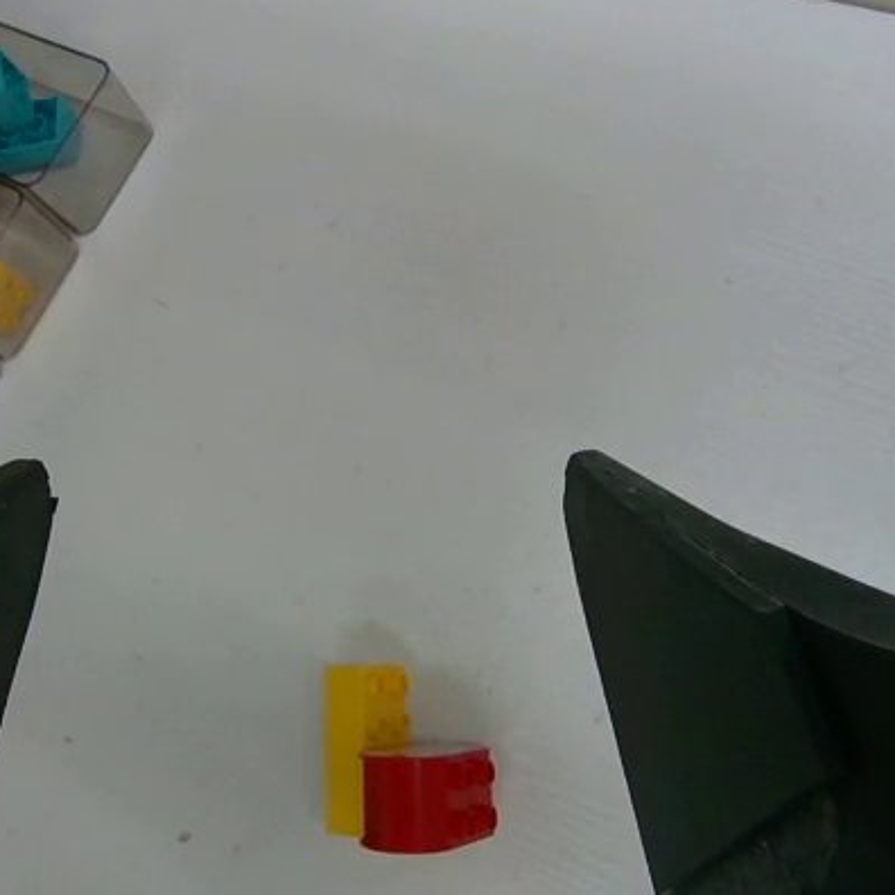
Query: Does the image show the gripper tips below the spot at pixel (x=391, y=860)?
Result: no
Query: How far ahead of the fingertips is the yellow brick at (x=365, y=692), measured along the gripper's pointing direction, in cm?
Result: approximately 4.6 cm
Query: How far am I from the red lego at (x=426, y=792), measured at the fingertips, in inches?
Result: approximately 8.8 in
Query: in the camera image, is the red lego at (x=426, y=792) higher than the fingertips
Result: no
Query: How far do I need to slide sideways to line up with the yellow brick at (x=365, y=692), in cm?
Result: right 1.7 cm
